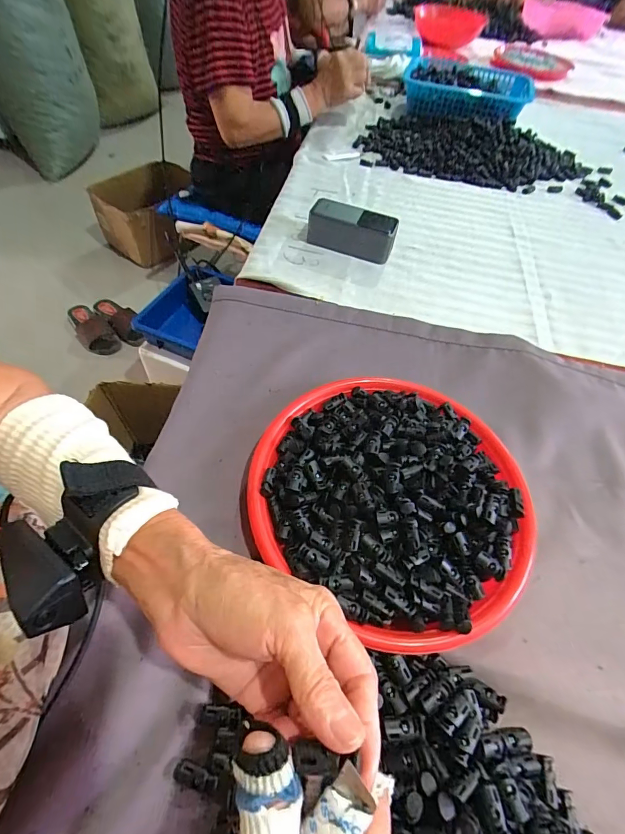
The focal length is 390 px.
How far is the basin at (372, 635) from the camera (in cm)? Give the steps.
Opposite edges: (245, 510), (535, 510)
Actual size ≈ 27.2 cm
Apparent size = 535 − 245 = 290 px
Distance from the camera = focal length × actual size / apparent size = 390 × 27.2 / 290 = 36.6 cm
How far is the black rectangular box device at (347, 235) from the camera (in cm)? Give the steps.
Opposite edges: (308, 218), (393, 243)
Actual size ≈ 13.8 cm
Apparent size = √((393 − 308)² + (243 − 218)²) = 89 px
Distance from the camera = focal length × actual size / apparent size = 390 × 13.8 / 89 = 60.5 cm
